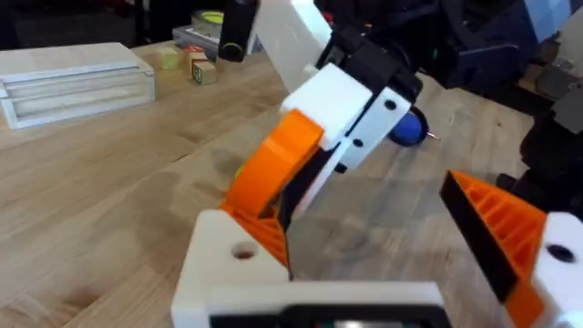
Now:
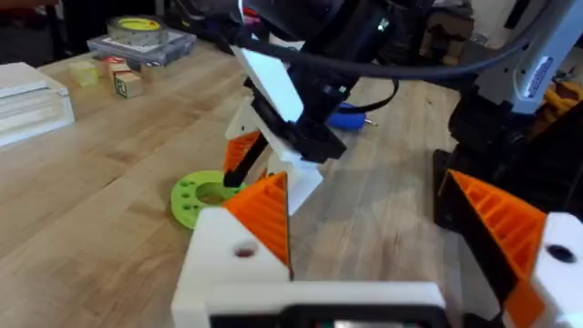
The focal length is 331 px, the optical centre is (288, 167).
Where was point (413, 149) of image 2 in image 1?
[475, 170]
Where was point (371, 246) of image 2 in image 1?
[420, 258]
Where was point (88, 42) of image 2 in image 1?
[173, 30]
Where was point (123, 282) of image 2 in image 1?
[182, 248]
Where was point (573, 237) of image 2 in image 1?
on the gripper
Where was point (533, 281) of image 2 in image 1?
on the gripper
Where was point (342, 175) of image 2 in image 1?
[397, 184]
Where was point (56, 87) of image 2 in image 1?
[144, 67]
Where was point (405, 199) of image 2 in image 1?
hidden
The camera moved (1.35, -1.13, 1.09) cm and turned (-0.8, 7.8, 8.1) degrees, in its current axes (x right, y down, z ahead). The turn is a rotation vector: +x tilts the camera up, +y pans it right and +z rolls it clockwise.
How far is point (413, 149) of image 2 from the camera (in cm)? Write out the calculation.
Match in image 1: (475, 170)
Lens distortion: small
Corrected for the turn = (475, 170) rotated by (0.8, -7.8, -8.1) degrees = (418, 144)
Shift in x = 418 - 413 = 5 px, too small to triangulate
Estimated depth: about 58.5 cm
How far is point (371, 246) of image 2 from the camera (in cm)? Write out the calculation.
Match in image 1: (420, 258)
Lens distortion: small
Corrected for the turn = (420, 258) rotated by (0.8, -7.8, -8.1) degrees = (380, 234)
Shift in y = 234 - 246 = -12 px
Pixels from centre = 234 - 167 = 67 px
Depth = (focal length * move down - pixels from centre * move ahead) / shift = (331 * (-1.13) - 67 * 1.09) / (-12) = (-374.03 - 73.03) / (-12) = -447.06 / (-12) = 37.3 cm
